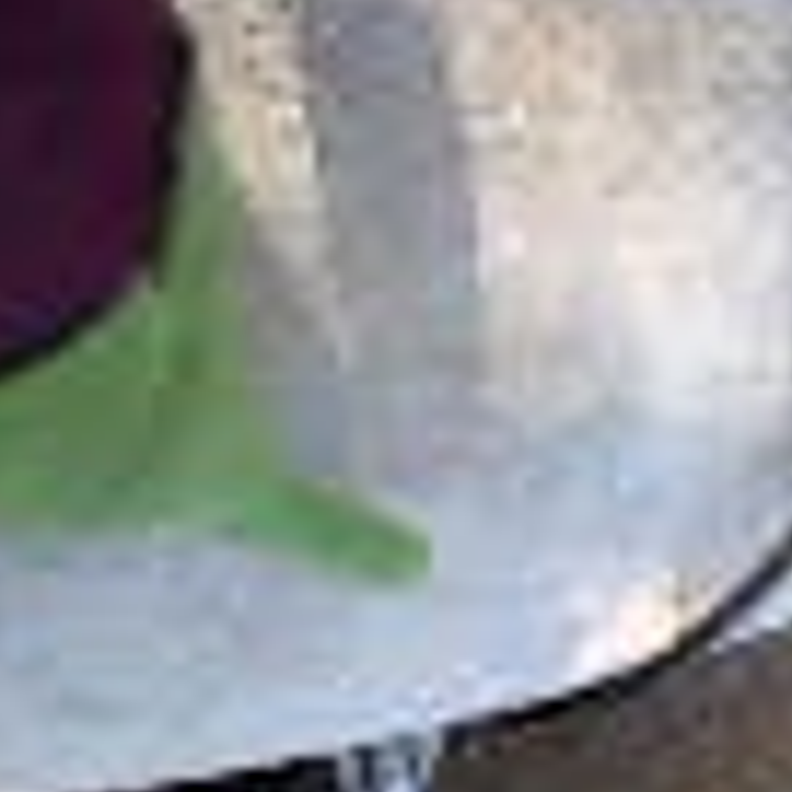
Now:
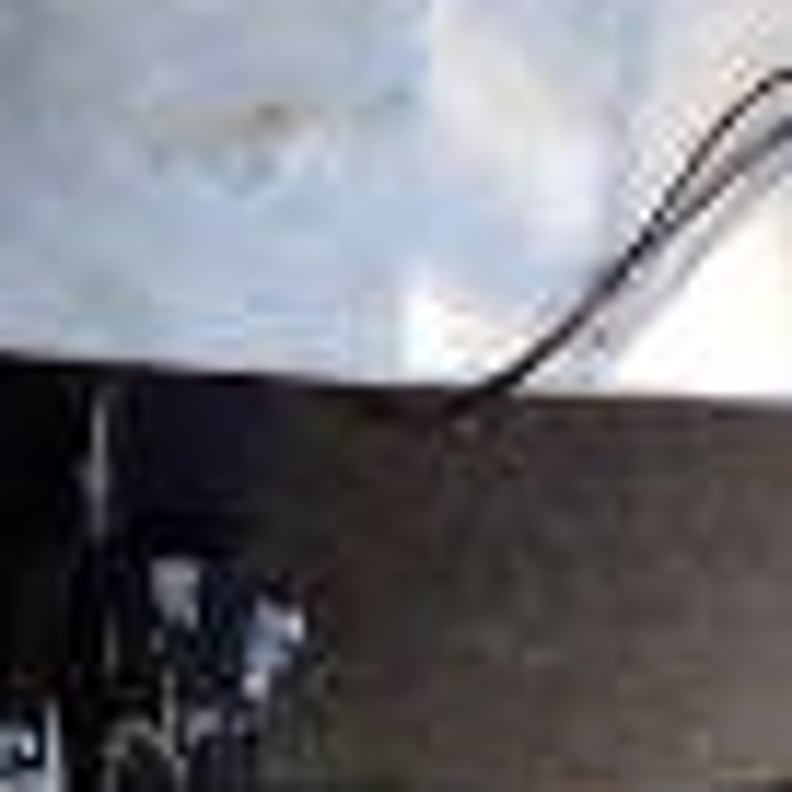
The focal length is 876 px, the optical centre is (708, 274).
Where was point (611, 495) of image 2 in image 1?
hidden
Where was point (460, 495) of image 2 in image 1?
hidden
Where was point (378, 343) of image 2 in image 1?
[373, 707]
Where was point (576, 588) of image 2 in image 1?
hidden
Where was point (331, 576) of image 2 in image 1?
hidden
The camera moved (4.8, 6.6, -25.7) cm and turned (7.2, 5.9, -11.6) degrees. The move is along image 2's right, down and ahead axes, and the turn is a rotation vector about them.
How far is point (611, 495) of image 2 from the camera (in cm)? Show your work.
In image 1: hidden, so can't triangulate
Estimated depth: about 120.8 cm
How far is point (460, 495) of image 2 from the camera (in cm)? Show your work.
In image 1: hidden, so can't triangulate
Estimated depth: about 110.4 cm
